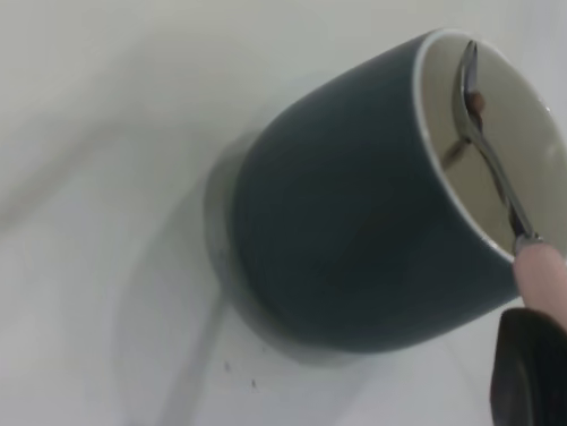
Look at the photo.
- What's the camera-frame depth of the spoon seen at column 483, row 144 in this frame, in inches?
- ~8.8 in
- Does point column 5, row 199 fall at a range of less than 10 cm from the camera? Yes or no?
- No
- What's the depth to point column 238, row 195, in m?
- ~0.232 m
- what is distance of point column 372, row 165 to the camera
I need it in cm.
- ~18.6 cm
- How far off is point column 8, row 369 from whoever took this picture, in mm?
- ~181 mm
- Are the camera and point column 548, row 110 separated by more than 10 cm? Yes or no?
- Yes
